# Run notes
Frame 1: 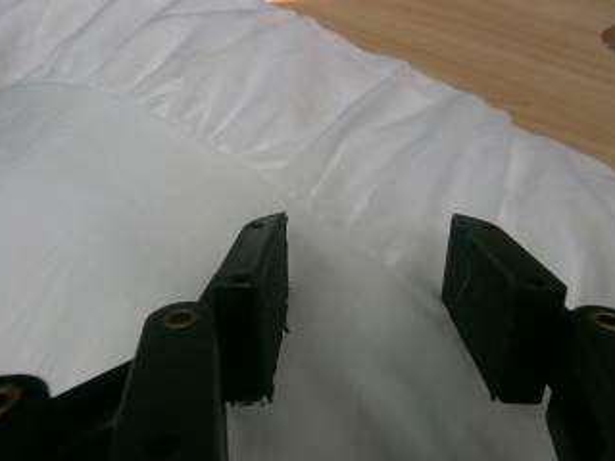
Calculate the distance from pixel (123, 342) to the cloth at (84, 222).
About 6.8 cm, straight-line.
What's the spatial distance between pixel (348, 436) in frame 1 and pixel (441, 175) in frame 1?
approx 12.5 cm
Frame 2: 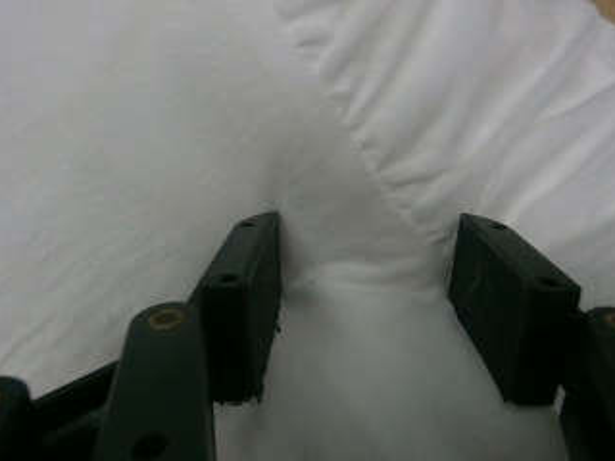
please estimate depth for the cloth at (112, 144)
Around 17.6 cm.
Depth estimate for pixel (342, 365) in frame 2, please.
13.0 cm, roughly.
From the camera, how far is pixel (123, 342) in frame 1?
Roughly 15.1 cm.
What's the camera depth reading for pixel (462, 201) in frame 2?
Approximately 14.8 cm.
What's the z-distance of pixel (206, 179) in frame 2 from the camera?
Close to 16.9 cm.
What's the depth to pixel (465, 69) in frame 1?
About 25.2 cm.
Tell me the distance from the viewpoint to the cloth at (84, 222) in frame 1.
Maybe 19.0 cm.
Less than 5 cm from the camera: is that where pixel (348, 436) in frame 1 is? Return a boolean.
False
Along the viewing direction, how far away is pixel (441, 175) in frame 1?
About 18.8 cm from the camera.
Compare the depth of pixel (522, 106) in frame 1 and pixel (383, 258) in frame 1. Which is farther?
Pixel (522, 106) in frame 1 is further away.
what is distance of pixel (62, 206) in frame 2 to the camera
Approximately 16.5 cm.
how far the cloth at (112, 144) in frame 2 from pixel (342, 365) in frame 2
Roughly 12.8 cm.
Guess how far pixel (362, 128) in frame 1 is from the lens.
Close to 21.3 cm.
